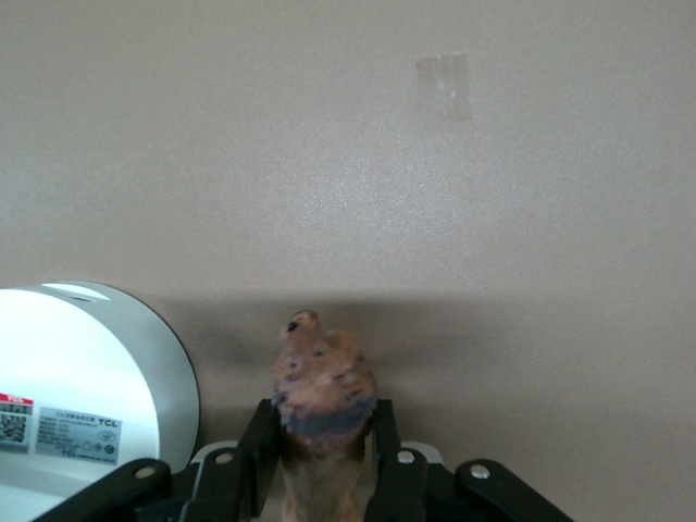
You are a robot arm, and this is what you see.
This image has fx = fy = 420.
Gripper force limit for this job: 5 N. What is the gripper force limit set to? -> 5 N
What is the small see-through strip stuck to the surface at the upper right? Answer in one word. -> Tape
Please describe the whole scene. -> A black gripper holds a lumpy brown object with dark markings in front of a plain beige surface. On the left is a rounded white object with a printed TCL label, and a soft shadow falls behind the held object.
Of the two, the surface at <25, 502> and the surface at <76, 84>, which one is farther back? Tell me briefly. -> That would be the surface at <76, 84>.
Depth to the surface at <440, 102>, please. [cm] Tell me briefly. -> 18 cm from the camera.
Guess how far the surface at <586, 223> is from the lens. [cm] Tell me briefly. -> Maybe 18 cm.
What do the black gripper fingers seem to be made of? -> They seem to be made of hard black plastic.
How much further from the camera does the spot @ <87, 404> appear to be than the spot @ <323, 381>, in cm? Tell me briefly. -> Roughly 4 cm farther from the camera.
